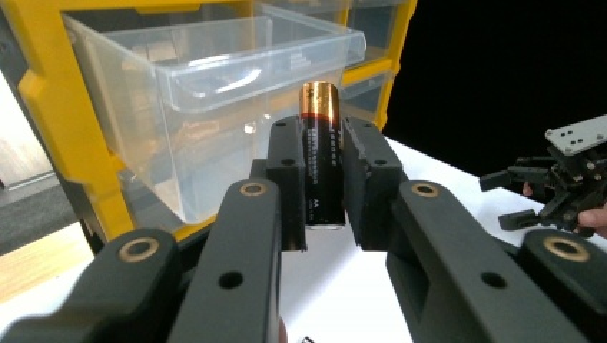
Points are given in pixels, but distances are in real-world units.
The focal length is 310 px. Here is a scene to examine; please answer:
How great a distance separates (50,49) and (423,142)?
106.0 centimetres

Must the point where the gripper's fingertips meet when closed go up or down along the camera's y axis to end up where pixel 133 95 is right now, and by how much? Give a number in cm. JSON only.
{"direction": "up", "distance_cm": 3.0}

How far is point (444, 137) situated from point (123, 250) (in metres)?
1.079

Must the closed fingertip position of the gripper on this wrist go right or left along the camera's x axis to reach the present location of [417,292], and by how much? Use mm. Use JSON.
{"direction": "right", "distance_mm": 23}

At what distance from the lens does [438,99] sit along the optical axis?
990mm

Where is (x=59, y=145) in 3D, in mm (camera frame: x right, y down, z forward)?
(-128, -14, 162)

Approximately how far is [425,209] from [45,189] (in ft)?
6.129

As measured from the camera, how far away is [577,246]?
0.063 metres

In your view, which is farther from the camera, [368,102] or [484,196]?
[484,196]

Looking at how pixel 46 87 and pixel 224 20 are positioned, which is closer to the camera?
pixel 46 87

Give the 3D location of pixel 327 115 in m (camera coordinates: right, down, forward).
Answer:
(0.010, -0.023, 0.126)

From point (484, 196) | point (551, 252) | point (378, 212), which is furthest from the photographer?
point (484, 196)

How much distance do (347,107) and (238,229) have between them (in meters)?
0.358

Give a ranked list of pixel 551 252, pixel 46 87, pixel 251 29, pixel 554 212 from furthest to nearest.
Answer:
pixel 554 212 > pixel 251 29 > pixel 46 87 > pixel 551 252

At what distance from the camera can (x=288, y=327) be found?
12.95 inches

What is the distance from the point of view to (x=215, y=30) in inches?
7.91

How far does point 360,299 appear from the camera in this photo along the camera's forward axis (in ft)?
1.190

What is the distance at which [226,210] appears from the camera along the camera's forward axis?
0.072 m

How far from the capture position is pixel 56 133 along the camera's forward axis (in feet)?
0.518

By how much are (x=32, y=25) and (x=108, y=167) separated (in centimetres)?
8.1

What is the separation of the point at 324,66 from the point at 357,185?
88mm

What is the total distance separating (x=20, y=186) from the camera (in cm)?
146.5

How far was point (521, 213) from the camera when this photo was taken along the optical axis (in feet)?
1.333

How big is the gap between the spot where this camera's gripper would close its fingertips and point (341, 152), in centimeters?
1.5

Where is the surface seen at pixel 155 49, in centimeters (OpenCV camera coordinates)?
(-8.9, -7.4, 18.6)

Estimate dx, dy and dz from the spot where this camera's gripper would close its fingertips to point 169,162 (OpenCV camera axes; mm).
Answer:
(-70, 0, 44)

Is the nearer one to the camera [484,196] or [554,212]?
[554,212]
